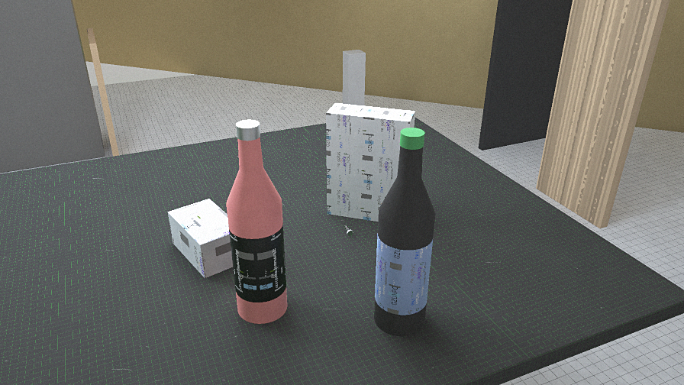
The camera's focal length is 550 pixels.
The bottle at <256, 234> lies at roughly 74.4 centimetres from the camera.
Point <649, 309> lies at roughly 85.1 centimetres from the camera.
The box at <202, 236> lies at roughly 90.2 centimetres from the camera.
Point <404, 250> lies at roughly 72.6 centimetres from the camera.
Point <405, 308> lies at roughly 77.2 centimetres from the camera.
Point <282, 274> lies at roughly 80.3 centimetres from the camera.
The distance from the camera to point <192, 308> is 84.8 centimetres.
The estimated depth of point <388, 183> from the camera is 102.7 centimetres.
